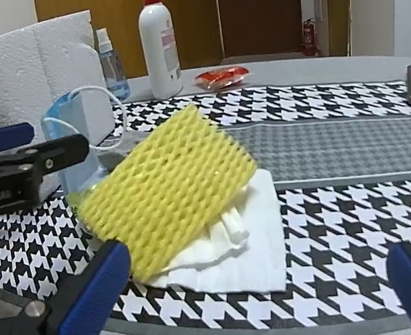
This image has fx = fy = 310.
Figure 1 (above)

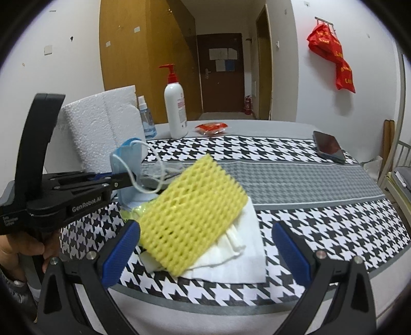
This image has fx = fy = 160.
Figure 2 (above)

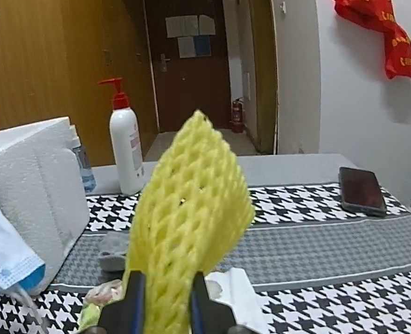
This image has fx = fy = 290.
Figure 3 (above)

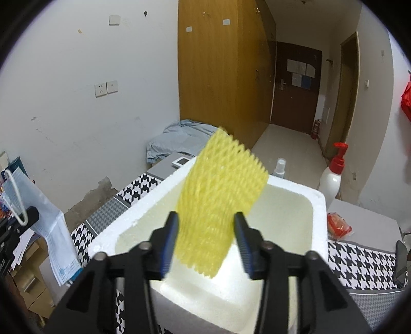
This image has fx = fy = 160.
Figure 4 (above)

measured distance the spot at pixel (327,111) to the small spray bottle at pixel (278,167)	126.2in.
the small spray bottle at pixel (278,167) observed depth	10.8in.
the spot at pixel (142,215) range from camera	5.0in.
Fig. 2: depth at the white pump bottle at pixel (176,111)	14.2in.
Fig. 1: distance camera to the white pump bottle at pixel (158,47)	16.7in.
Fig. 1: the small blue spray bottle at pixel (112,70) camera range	19.4in.
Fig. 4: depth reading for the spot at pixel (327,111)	87.3in.
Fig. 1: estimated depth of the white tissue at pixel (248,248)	7.2in.
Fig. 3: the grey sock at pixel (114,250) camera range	11.6in.
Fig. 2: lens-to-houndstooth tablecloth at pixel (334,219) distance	6.0in.
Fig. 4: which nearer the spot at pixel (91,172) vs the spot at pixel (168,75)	The spot at pixel (91,172).
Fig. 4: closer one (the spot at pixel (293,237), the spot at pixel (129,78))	The spot at pixel (293,237).
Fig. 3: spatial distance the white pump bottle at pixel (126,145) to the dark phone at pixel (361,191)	15.6in.
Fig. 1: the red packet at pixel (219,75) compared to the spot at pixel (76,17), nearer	The spot at pixel (76,17).
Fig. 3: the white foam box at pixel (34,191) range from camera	10.1in.
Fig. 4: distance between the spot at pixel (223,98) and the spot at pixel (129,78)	30.5in.
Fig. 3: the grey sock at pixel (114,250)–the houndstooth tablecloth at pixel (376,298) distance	11.4in.
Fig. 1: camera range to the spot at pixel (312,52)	133.0in.
